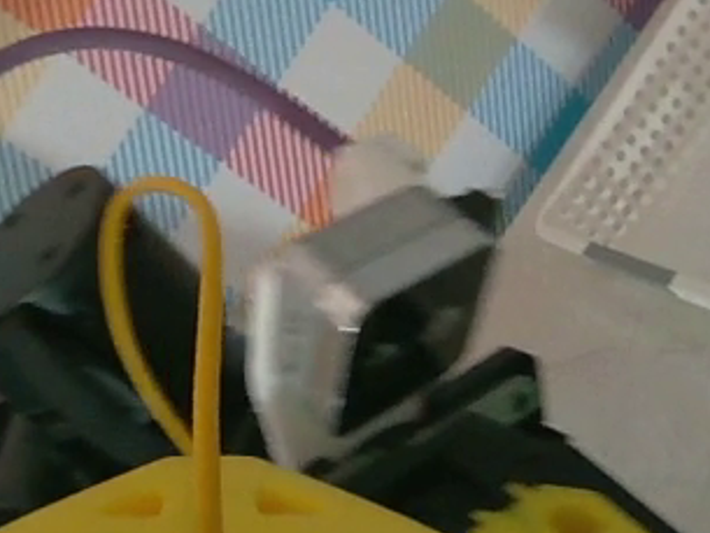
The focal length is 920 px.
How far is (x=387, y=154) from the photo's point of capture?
225 mm

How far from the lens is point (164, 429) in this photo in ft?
0.844

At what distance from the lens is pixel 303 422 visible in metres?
0.216

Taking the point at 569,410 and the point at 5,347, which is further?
the point at 569,410

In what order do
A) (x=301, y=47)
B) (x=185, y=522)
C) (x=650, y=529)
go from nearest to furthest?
(x=185, y=522) < (x=650, y=529) < (x=301, y=47)

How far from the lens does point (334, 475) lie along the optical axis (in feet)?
0.735

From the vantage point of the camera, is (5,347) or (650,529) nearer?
(650,529)

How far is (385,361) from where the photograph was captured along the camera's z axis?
197 millimetres

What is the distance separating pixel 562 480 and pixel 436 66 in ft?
2.267

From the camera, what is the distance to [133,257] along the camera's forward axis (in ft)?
0.807

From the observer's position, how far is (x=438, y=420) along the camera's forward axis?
0.239 m

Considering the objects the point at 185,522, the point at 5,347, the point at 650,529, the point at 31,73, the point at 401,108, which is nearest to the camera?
the point at 185,522

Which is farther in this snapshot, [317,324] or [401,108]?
[401,108]

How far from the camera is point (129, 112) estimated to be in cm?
75.4

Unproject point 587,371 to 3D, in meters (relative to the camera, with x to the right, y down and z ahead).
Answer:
(0.168, 0.075, 0.725)

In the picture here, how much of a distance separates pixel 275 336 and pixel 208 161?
0.615 metres

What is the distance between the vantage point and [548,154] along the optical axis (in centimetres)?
94.8

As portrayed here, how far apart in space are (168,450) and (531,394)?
0.102 m

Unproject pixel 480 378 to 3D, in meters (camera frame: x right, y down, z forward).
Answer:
(0.032, 0.029, 0.254)

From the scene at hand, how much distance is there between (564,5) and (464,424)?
29.94 inches

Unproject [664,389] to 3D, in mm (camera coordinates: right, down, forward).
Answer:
(203, 80, 668)

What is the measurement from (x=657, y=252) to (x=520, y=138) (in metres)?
0.238
